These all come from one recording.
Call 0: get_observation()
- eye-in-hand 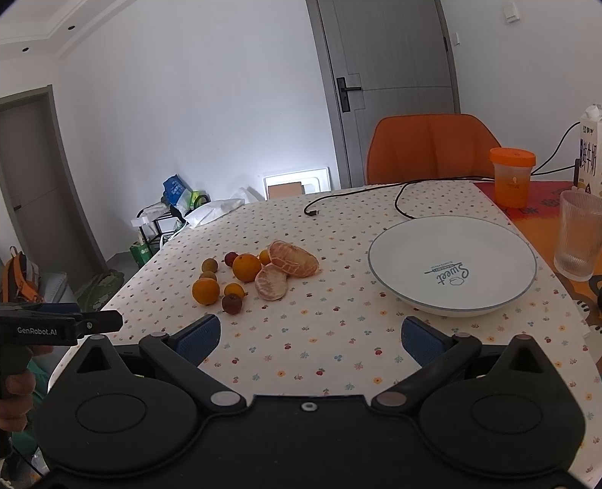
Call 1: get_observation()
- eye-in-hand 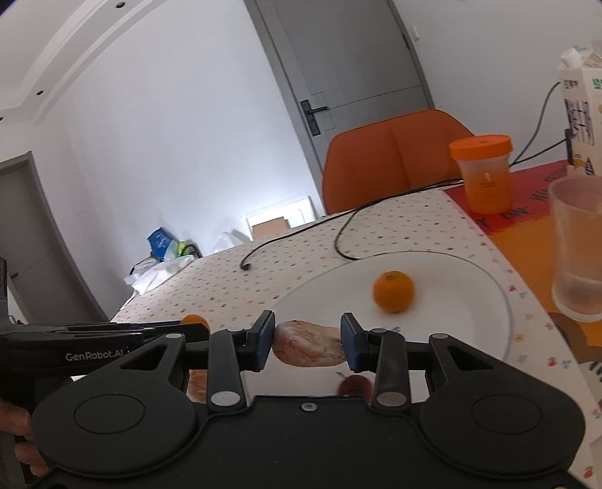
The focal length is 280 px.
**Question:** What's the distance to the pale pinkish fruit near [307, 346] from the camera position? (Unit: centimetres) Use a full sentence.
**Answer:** The pale pinkish fruit near [307, 346] appears at a camera distance of 11.3 cm.

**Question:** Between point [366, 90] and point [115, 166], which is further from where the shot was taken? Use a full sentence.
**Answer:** Of point [115, 166] and point [366, 90], the one sitting further away is point [115, 166].

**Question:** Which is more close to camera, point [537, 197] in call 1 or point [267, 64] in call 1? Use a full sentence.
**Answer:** The nearer to the camera, of point [537, 197] in call 1 and point [267, 64] in call 1, is point [537, 197] in call 1.

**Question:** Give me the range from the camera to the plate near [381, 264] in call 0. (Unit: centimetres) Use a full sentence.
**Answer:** The picture puts the plate near [381, 264] in call 0 at a depth of 31.9 cm.

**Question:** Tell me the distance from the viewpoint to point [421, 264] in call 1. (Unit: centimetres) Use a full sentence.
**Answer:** In camera coordinates, point [421, 264] in call 1 has a depth of 25.0 cm.

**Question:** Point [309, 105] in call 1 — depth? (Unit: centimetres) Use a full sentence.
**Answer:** The camera's distance to point [309, 105] in call 1 comes out to 158.3 cm.

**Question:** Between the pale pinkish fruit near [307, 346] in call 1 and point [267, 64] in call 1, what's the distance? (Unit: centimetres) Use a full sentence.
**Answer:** The distance from the pale pinkish fruit near [307, 346] in call 1 to point [267, 64] in call 1 is 183.2 cm.

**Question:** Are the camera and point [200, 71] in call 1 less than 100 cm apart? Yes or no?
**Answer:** No.

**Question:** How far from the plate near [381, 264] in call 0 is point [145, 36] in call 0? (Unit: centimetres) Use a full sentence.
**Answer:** The distance from point [145, 36] in call 0 to the plate near [381, 264] in call 0 is 242.6 cm.

